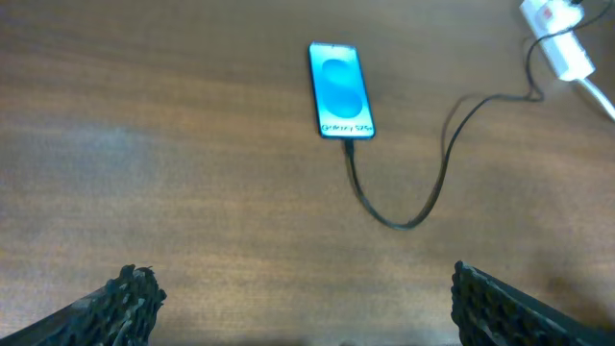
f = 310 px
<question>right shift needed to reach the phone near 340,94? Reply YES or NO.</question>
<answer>YES.</answer>
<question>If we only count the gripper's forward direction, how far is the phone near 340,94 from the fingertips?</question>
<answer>358 mm.</answer>
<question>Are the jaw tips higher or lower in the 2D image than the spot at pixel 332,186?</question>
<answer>Lower.</answer>
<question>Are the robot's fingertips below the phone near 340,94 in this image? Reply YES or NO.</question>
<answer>YES.</answer>
